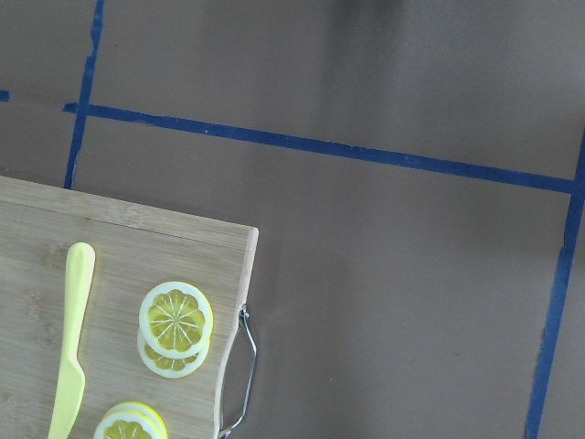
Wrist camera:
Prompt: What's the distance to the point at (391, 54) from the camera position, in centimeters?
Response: 32.9 centimeters

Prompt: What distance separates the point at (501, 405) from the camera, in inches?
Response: 12.5 inches

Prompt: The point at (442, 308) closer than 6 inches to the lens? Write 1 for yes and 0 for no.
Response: 0

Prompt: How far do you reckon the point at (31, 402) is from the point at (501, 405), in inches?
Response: 14.7 inches

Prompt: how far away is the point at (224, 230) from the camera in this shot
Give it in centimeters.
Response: 33.1 centimeters

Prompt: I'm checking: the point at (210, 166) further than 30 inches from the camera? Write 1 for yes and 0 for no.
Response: 0

